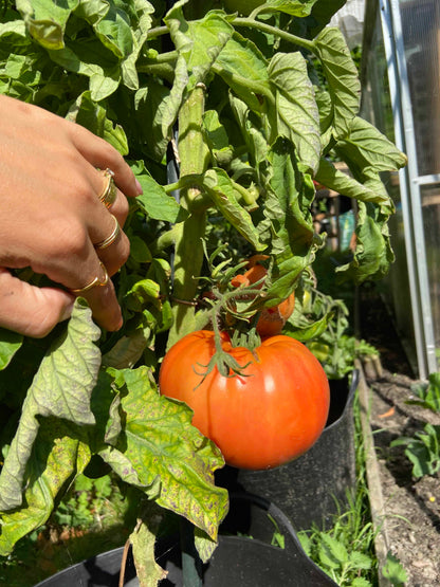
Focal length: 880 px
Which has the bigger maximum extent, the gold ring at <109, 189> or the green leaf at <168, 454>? the green leaf
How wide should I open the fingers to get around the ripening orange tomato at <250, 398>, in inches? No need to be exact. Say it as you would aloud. four inches
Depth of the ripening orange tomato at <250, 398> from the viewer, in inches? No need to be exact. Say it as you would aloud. twenty-one inches
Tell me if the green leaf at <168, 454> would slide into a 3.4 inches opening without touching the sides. yes
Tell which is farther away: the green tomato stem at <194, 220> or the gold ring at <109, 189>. the green tomato stem
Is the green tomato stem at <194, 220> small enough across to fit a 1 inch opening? yes
